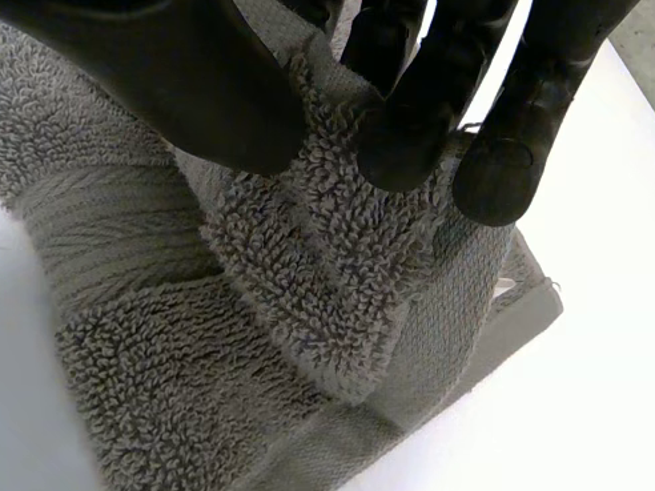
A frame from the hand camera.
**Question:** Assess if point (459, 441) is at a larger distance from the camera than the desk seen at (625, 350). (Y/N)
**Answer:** N

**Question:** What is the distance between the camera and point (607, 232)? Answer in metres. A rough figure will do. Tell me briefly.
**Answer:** From the lens, point (607, 232) is about 0.34m away.

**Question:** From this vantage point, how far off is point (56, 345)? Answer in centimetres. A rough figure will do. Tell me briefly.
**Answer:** From where the picture was taken, point (56, 345) is about 13cm away.

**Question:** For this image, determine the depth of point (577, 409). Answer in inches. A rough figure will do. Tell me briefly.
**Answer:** Relative to the camera, point (577, 409) sits at a depth of 10in.

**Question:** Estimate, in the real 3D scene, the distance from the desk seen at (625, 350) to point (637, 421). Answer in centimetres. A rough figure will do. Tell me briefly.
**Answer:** The vector from the desk seen at (625, 350) to point (637, 421) has a length of 4cm.

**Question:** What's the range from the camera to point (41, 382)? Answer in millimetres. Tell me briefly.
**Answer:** Along the camera's viewing axis, point (41, 382) is 129mm out.

